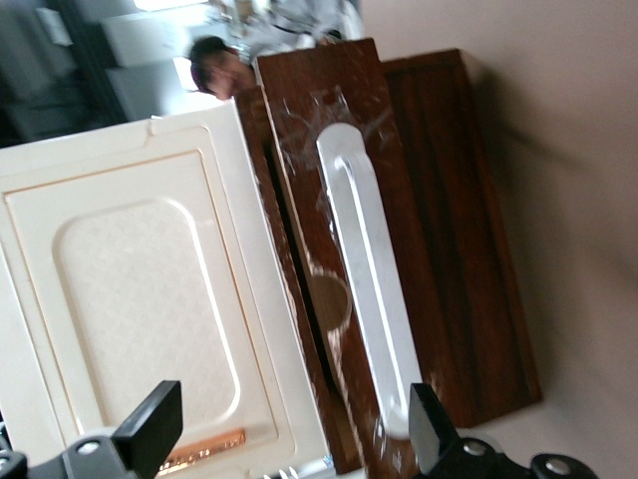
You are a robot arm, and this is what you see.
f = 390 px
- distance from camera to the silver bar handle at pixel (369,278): 23.3 cm
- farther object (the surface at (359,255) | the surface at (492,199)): the surface at (492,199)
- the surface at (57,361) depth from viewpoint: 31.7 cm
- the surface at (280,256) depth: 32.9 cm
